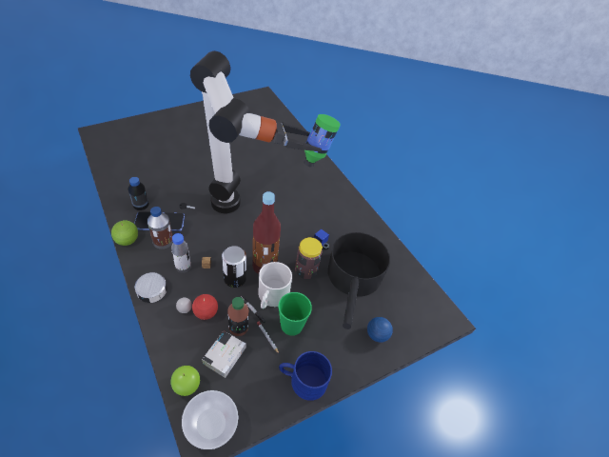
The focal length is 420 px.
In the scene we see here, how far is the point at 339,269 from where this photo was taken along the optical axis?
119.6cm

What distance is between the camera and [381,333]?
111.6 centimetres

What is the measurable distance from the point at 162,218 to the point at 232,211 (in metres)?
0.265

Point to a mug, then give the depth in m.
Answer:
[310,374], 1.076 m

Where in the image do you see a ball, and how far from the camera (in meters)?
(380,329), 1.117 meters

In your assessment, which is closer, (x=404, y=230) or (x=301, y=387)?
(x=301, y=387)

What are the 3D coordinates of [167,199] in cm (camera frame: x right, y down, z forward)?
(-47.1, -10.0, 142.0)

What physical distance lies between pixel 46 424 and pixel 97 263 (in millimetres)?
776

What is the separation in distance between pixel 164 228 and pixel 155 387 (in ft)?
2.826

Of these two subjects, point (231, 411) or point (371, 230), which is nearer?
point (231, 411)

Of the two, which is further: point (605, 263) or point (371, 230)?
point (605, 263)

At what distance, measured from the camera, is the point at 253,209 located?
1.430 m

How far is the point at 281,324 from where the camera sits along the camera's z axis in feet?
3.703

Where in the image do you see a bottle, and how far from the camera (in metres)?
[181, 253], 1.164 metres

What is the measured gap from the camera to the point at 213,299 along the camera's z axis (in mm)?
1127

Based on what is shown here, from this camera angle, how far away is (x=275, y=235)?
44.56 inches

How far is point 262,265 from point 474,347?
1.295 m

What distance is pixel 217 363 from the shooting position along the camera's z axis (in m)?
1.041

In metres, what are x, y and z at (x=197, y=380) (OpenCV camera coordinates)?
(-0.256, 0.363, 0.989)

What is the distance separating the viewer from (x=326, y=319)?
3.899 feet
